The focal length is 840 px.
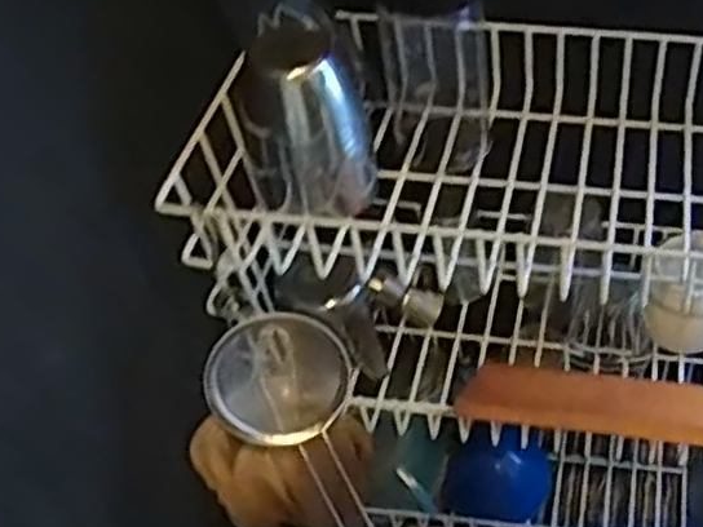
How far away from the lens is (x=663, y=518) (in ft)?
2.57

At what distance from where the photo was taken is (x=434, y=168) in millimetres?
610

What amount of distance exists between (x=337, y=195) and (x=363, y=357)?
172 millimetres

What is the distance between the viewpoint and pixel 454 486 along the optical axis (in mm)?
820

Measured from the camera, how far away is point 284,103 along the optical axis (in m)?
0.55

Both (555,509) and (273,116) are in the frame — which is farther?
(555,509)

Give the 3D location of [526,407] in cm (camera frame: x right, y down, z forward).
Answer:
(12.6, 10.3, 59.0)

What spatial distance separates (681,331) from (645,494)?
0.751ft

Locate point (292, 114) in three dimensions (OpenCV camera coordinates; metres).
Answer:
(-0.031, -0.090, 0.553)

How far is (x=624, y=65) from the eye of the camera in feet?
1.99

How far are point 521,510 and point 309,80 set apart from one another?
0.48 meters

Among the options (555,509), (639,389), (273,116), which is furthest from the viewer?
(555,509)

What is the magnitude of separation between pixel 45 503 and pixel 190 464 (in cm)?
15.9

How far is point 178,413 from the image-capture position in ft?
2.24

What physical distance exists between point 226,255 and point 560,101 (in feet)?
0.87

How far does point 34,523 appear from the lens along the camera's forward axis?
1.734ft

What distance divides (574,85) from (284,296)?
0.27 m

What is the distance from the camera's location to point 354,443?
0.71 metres

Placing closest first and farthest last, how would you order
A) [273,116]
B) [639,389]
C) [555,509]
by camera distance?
[273,116], [639,389], [555,509]

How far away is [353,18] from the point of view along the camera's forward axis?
650mm

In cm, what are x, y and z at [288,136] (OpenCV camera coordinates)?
(-3.4, -7.8, 56.1)

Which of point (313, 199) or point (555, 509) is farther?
point (555, 509)
